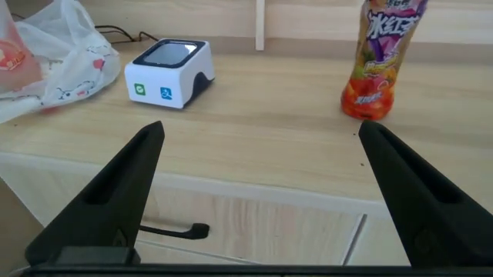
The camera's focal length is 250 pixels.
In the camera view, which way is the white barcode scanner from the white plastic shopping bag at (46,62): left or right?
Right.

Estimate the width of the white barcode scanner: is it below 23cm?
Yes.

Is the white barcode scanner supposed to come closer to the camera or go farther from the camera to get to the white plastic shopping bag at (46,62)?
Farther.

